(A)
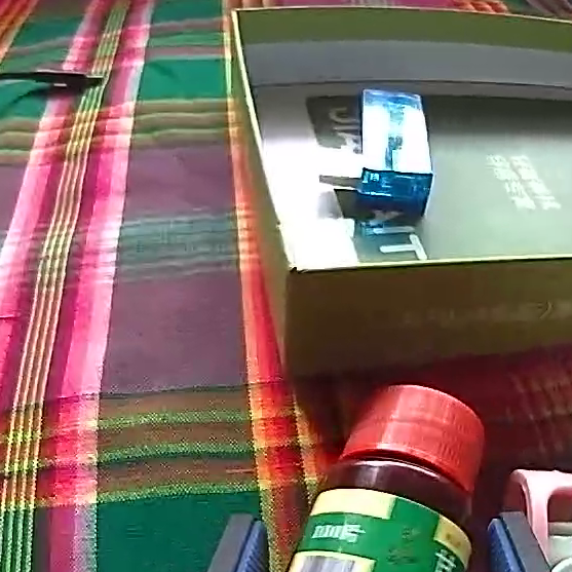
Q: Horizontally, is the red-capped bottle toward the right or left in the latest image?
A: right
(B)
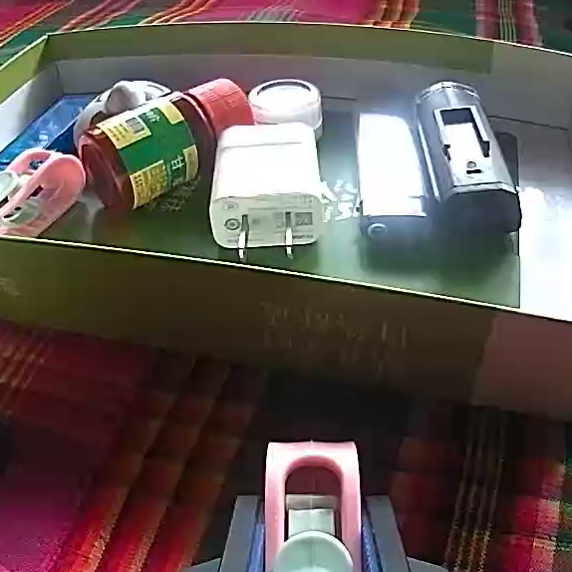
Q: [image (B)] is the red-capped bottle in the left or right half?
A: left
